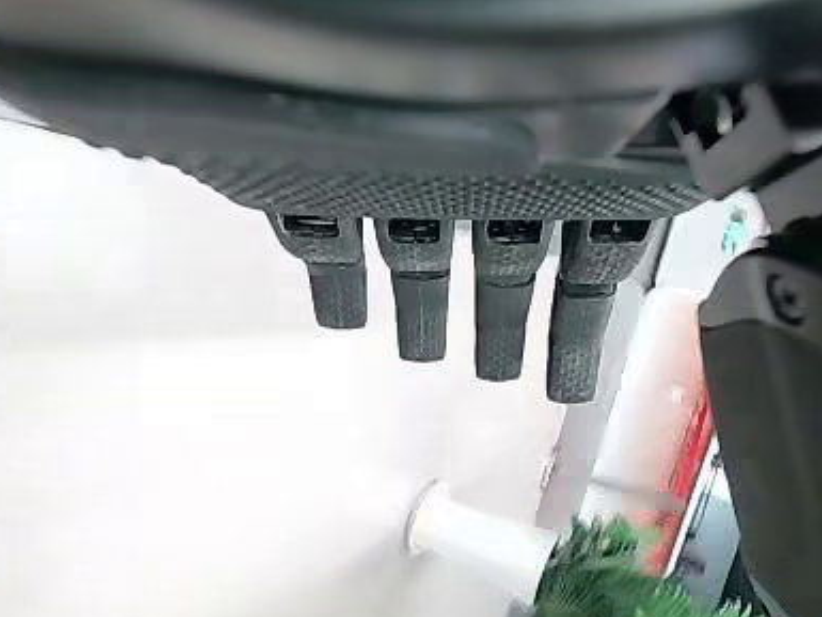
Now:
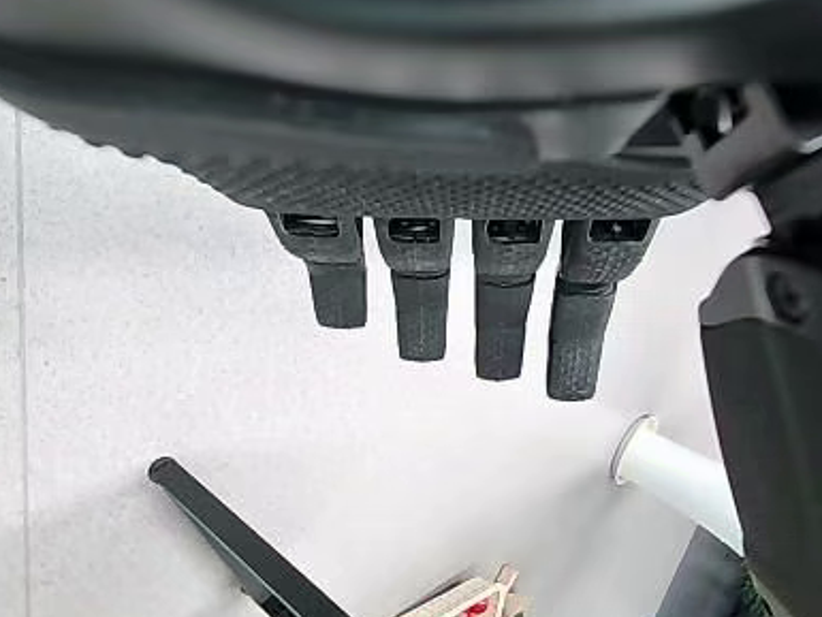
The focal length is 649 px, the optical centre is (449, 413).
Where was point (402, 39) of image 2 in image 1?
on the gripper
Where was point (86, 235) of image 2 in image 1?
out of view
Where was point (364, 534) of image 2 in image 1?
out of view
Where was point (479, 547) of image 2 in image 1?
out of view
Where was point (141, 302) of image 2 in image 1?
out of view
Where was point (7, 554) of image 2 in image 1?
out of view
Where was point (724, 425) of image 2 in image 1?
on the gripper
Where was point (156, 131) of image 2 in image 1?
on the gripper
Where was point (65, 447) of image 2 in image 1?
out of view
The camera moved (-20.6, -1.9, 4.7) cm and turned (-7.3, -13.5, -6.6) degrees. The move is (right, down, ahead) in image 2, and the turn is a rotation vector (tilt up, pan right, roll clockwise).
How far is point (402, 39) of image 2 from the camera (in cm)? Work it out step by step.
In image 1: it moves with the camera, so can't triangulate
Depth by eye ≈ 4.8 cm
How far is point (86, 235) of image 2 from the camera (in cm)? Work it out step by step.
In image 1: out of view, so can't triangulate
Depth by eye ≈ 55.1 cm
